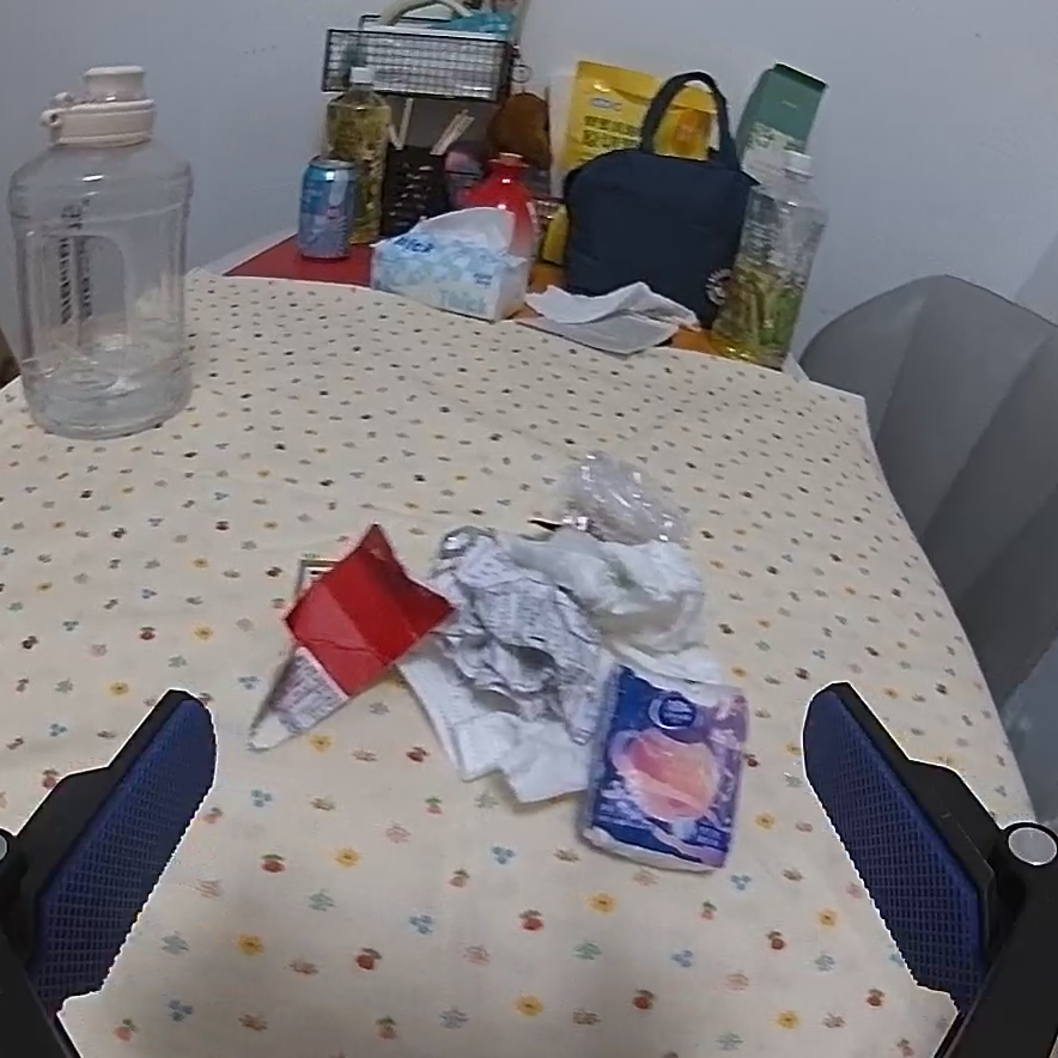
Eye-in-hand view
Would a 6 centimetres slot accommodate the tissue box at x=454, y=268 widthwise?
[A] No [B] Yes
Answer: A
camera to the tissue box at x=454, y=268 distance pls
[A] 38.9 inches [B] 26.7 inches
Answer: B
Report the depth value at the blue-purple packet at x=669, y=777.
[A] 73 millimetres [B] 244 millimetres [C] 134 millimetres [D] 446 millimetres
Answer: B
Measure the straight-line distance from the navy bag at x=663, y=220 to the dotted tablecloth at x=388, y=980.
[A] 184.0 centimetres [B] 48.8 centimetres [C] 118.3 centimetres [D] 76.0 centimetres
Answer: D
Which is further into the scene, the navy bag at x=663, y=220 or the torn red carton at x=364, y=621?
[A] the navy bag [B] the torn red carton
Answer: A
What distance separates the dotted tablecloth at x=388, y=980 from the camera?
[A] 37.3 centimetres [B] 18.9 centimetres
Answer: B
